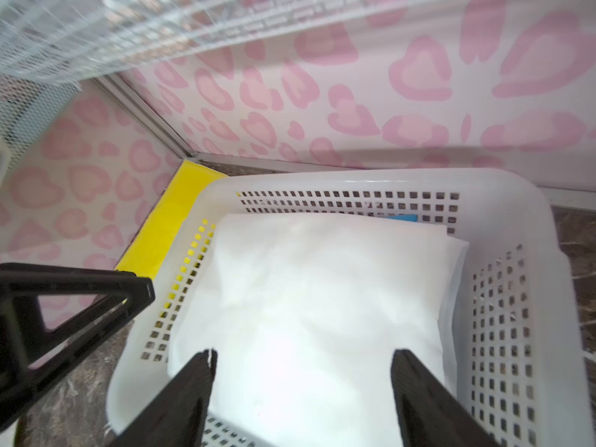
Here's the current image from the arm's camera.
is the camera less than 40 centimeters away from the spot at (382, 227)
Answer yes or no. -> yes
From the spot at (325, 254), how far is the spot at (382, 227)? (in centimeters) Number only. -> 6
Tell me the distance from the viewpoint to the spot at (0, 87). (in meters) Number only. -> 0.33
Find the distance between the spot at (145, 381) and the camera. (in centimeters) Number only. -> 26
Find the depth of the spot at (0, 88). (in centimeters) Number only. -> 33
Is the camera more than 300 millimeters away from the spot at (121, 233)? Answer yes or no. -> yes
